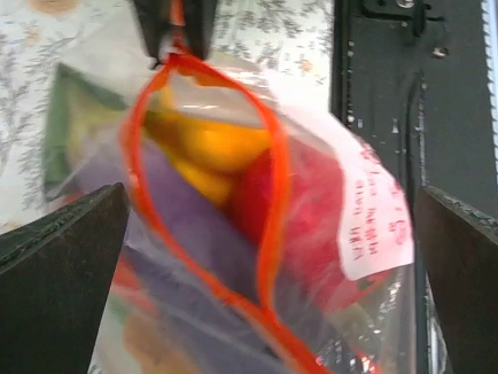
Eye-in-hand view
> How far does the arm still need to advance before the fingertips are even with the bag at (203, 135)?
3.3 cm
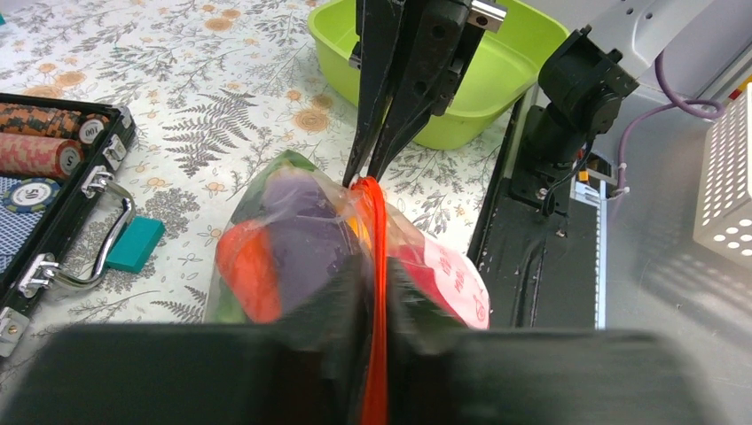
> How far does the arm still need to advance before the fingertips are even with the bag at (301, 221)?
3.3 cm
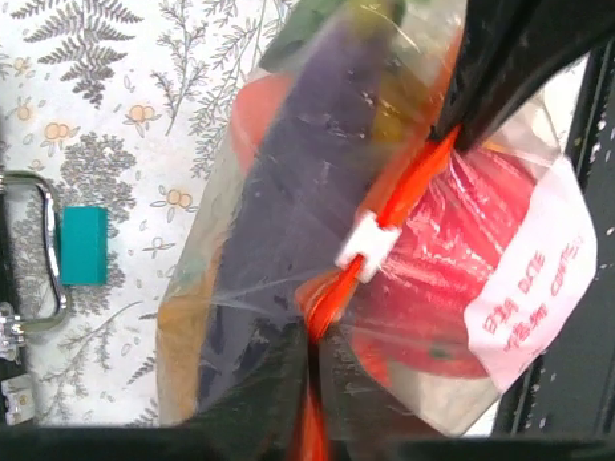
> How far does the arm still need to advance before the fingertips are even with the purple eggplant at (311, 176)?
3.9 cm
